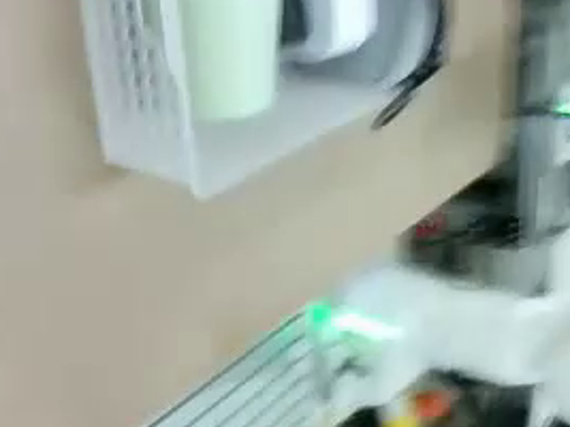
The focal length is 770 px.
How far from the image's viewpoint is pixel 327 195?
634mm

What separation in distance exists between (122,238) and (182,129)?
10.0 cm

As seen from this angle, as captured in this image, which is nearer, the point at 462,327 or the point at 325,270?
the point at 325,270

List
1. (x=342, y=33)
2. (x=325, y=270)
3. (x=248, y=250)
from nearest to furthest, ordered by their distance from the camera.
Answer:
(x=342, y=33) < (x=248, y=250) < (x=325, y=270)

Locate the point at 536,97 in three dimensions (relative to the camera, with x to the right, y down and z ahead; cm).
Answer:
(60.3, -28.5, 178.4)

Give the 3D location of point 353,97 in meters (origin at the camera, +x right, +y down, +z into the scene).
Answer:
(0.046, -0.078, 0.515)

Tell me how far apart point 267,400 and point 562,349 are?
347 millimetres

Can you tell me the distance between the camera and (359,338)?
3.175 feet

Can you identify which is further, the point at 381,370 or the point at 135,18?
the point at 381,370

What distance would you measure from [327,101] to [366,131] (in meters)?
0.169

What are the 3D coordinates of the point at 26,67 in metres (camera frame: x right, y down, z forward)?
(-0.128, -0.074, 0.368)

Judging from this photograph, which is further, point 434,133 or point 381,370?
point 381,370

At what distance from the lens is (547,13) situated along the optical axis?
66.72 inches

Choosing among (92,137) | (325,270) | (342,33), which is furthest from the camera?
(325,270)

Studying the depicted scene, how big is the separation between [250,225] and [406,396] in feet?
2.071

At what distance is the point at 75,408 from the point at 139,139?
162 mm

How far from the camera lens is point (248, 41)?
0.443 m

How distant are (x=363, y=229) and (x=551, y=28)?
1.224 m

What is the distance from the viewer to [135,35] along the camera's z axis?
374 mm

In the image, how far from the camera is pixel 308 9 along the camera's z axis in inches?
18.67

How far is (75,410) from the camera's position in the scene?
431 mm

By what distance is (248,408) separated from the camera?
861mm

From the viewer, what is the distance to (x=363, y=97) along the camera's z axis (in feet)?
1.708
